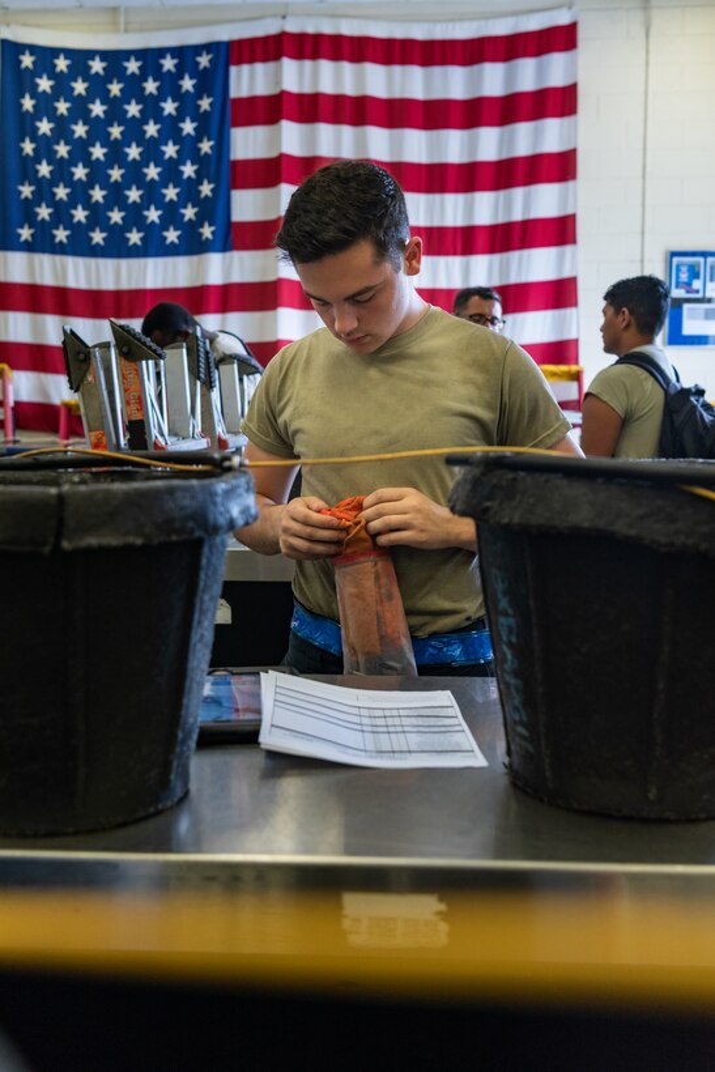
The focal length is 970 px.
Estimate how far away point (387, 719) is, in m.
0.904
